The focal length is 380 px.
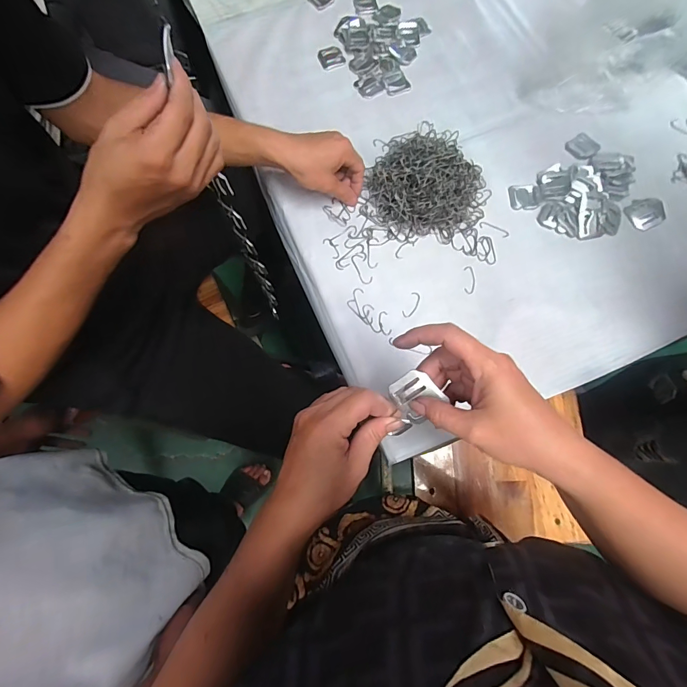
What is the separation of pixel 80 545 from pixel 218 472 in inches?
36.88

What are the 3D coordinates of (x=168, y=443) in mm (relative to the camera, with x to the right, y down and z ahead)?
(-560, 320, 1225)

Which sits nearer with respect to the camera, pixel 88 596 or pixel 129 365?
pixel 88 596

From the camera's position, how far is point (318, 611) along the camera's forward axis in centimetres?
24.5

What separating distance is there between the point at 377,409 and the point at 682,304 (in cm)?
48.9

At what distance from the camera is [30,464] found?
0.435 m

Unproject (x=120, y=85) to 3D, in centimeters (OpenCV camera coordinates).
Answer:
(-27.0, -31.2, 46.4)

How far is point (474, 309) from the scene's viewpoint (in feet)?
1.655

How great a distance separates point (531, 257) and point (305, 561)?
0.474m

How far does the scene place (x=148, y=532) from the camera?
18.27 inches

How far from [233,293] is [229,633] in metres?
0.958

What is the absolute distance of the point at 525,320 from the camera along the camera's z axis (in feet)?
1.612

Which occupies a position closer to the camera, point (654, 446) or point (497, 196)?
point (497, 196)

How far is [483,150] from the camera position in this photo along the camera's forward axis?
22.57 inches

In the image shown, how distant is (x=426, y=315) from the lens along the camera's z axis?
0.505 metres

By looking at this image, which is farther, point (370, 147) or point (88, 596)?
point (370, 147)

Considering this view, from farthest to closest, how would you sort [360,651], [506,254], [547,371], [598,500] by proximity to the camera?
[506,254] > [547,371] > [598,500] > [360,651]

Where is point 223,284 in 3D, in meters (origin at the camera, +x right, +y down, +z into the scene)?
(-0.345, -0.171, 1.100)

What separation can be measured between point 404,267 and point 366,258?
0.052 m

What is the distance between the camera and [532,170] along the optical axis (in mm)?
566

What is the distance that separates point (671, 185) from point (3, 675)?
89.8 cm

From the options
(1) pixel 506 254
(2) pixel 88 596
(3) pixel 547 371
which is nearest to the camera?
(2) pixel 88 596

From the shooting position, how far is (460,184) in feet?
1.638
